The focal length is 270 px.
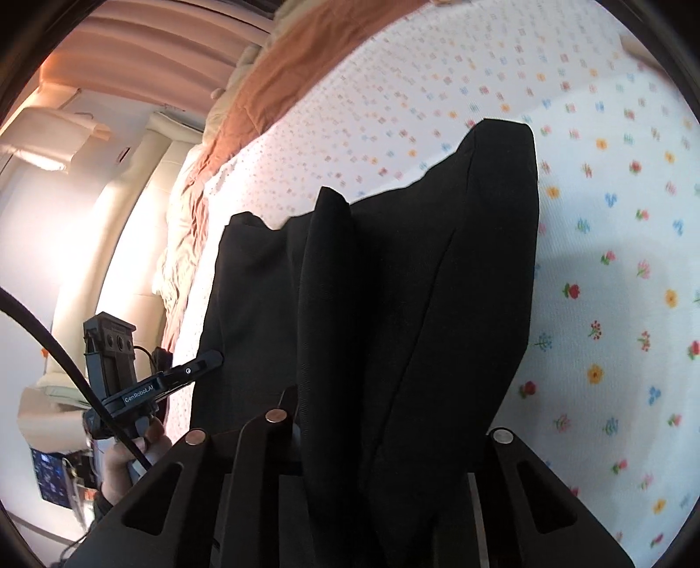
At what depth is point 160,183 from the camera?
106.4 cm

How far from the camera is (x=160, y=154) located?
1.07 metres

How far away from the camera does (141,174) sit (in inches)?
38.76

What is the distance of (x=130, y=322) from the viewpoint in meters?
0.82

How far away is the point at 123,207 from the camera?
904mm

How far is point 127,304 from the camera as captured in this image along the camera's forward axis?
2.717 feet

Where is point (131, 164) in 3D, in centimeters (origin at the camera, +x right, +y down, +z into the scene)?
(-111.9, -66.0, 94.8)

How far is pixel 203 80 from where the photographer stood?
982mm

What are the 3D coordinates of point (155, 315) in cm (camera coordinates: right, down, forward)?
(-77.2, 9.3, 89.4)

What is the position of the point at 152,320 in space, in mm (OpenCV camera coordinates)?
(-781, 110, 880)

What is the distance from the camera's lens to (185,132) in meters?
1.18

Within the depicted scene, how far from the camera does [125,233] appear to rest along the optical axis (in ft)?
2.97
